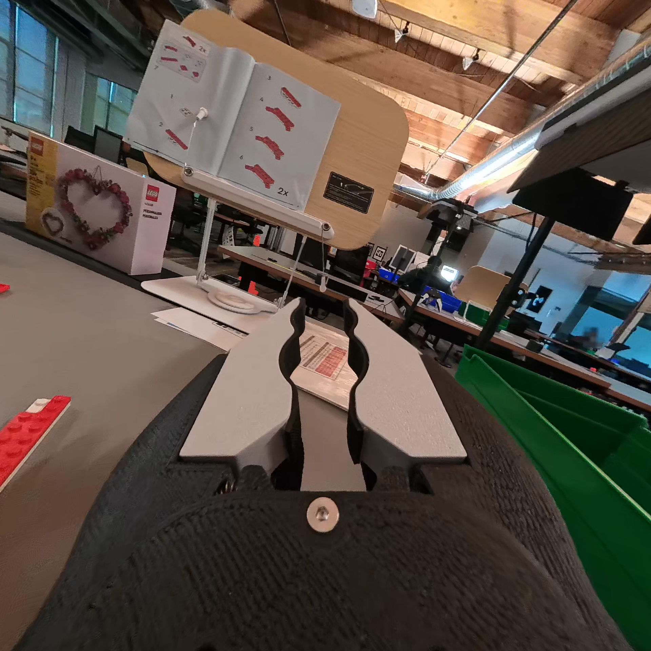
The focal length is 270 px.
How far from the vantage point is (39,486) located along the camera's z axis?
130mm

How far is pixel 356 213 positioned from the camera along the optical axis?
40.8cm

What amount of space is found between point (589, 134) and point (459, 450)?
432 millimetres

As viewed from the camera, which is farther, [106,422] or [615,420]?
[615,420]

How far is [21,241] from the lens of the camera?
377mm

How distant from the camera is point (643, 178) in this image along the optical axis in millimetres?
393

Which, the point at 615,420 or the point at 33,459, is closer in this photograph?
the point at 33,459

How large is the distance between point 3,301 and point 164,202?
0.24m

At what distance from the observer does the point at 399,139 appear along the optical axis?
1.347 feet

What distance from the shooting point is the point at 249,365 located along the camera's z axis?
0.09 meters

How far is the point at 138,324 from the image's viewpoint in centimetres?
29.2

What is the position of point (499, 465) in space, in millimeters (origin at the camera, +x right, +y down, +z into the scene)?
(39, 32, 62)

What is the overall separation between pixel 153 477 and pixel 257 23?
5.64m

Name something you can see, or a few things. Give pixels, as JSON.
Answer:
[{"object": "green bin", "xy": [581, 451]}]

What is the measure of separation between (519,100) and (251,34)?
4.83 m

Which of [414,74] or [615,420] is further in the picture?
[414,74]

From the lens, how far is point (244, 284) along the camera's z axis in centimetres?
200.6

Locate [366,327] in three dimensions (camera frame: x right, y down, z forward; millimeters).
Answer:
(16, 1, 110)
